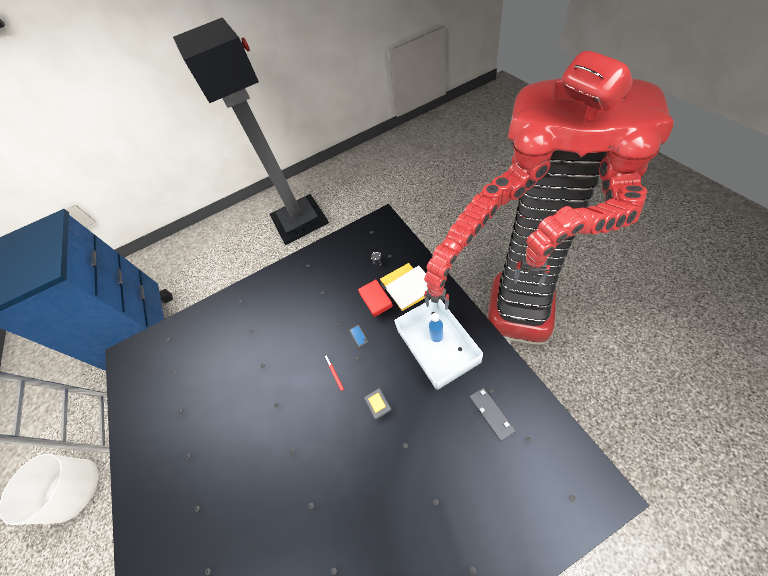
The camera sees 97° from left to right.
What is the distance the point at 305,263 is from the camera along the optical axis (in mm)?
2177

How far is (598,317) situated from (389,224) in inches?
67.48

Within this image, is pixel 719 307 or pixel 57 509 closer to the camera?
pixel 57 509

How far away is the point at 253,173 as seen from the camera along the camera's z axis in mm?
3834

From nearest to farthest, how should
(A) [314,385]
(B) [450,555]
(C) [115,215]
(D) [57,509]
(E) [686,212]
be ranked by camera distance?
(B) [450,555], (A) [314,385], (D) [57,509], (E) [686,212], (C) [115,215]

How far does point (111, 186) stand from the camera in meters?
3.252

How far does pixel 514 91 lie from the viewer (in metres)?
4.286

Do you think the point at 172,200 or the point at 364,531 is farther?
the point at 172,200

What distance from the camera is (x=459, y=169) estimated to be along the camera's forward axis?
3674 millimetres

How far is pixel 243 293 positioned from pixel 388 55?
9.997 ft

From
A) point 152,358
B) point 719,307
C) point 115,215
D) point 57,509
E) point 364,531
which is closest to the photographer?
point 364,531

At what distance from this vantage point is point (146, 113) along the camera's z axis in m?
2.990

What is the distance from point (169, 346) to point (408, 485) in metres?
1.548

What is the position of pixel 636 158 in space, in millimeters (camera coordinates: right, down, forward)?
(902, -463, 1224)

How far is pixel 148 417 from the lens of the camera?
70.05 inches

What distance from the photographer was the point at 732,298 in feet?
8.096

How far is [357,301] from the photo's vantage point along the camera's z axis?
1.958m

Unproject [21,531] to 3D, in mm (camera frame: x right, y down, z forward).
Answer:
(-2532, 1701, 2393)

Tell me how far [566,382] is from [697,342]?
93.9 cm

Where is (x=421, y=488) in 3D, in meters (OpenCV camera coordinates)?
(0.154, 0.826, 1.411)

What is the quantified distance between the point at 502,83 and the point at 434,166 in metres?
1.758

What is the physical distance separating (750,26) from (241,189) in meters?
5.037
